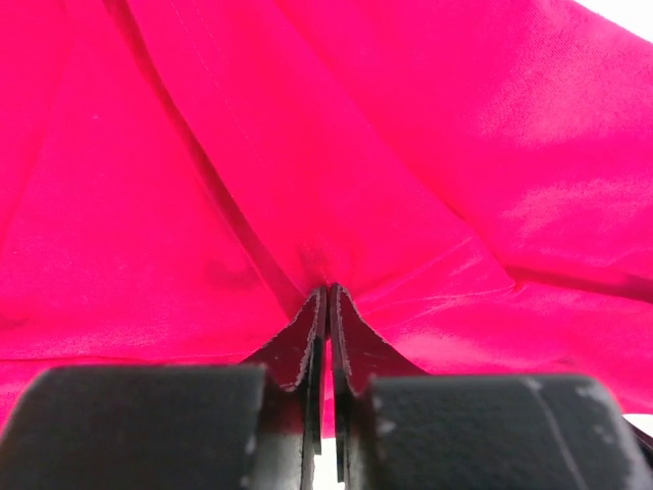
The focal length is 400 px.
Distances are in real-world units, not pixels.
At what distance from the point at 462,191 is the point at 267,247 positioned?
8.3 cm

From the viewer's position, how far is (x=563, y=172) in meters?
0.173

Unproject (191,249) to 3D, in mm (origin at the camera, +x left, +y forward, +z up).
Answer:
(50, 141, -1)

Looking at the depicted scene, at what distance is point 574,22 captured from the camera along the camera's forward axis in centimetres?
14.9

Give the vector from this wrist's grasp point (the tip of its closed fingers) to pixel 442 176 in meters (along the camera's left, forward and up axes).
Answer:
(-0.046, 0.010, 0.047)

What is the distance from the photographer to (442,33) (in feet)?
0.448

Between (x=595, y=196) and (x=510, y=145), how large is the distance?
5.7 centimetres

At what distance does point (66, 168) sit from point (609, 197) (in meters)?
0.223

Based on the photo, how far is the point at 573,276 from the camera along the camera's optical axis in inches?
8.19

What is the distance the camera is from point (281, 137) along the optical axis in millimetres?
133

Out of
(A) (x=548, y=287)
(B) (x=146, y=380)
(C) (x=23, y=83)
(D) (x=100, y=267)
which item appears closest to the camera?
(B) (x=146, y=380)

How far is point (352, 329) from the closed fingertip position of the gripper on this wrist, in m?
0.048

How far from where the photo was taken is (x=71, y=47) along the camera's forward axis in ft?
0.353

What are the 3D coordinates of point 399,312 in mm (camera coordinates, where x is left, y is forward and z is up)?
(-29, 174, -29)

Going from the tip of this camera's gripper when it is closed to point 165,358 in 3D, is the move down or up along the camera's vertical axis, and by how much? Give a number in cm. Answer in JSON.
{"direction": "down", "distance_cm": 2.4}

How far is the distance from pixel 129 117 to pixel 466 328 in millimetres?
167

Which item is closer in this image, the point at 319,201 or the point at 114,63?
the point at 114,63

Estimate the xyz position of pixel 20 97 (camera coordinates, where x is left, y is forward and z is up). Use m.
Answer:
(0.086, 0.110, 0.041)

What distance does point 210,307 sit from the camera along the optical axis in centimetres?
14.9

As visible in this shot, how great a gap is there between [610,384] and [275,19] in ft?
0.947

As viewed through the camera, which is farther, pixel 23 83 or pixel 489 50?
pixel 489 50

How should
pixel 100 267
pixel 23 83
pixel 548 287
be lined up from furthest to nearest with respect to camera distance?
pixel 548 287 → pixel 100 267 → pixel 23 83

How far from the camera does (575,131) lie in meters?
0.170

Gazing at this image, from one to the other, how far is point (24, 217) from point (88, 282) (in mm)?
27

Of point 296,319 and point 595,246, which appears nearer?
point 296,319

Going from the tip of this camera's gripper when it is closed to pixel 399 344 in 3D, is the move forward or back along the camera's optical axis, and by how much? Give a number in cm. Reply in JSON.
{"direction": "forward", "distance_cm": 3.8}

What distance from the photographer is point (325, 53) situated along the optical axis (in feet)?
0.420
